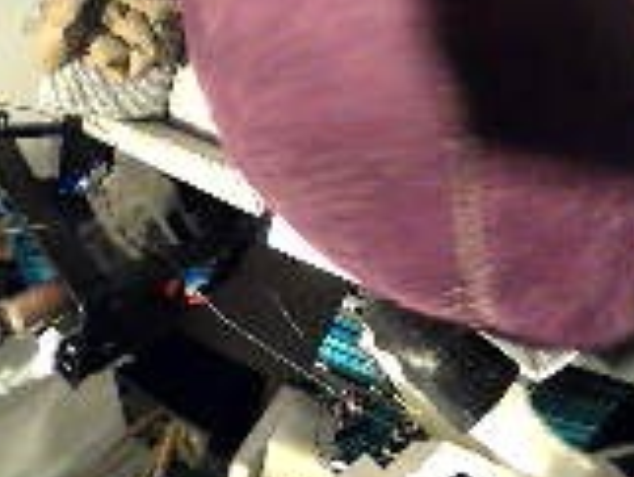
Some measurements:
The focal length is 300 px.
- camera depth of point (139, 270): 26.4 in
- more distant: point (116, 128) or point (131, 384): point (131, 384)
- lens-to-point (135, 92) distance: 27.5 in
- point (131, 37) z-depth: 21.4 in
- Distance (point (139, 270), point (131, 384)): 33.7 in
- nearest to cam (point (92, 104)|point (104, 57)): point (104, 57)
